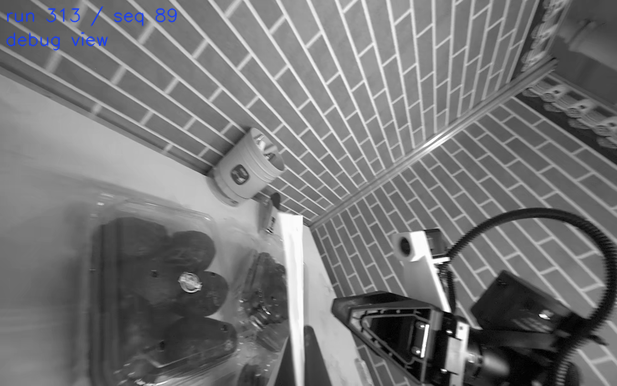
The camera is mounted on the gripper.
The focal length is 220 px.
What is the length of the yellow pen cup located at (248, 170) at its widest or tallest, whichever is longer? around 0.174 m
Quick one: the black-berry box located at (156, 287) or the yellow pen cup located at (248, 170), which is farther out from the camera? the yellow pen cup
